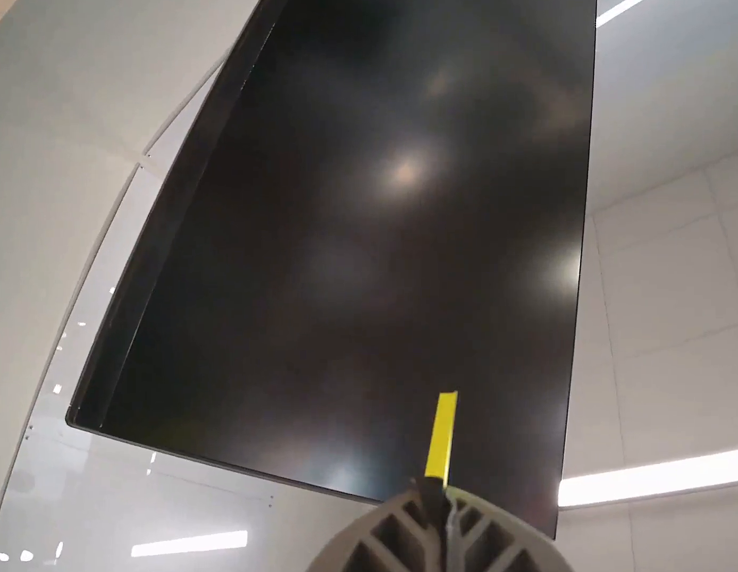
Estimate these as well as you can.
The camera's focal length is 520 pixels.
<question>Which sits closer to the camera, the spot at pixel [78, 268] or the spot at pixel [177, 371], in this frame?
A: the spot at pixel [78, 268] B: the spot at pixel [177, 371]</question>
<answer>B: the spot at pixel [177, 371]</answer>
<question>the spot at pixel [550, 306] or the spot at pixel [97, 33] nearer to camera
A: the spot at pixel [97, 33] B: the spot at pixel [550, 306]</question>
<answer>B: the spot at pixel [550, 306]</answer>
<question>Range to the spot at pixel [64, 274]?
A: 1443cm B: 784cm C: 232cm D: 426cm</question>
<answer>C: 232cm</answer>
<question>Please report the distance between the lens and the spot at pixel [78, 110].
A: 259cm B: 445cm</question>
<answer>A: 259cm</answer>
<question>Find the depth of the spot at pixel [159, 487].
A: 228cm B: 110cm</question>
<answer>A: 228cm</answer>
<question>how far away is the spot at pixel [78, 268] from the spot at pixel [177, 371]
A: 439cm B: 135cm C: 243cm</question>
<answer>C: 243cm</answer>
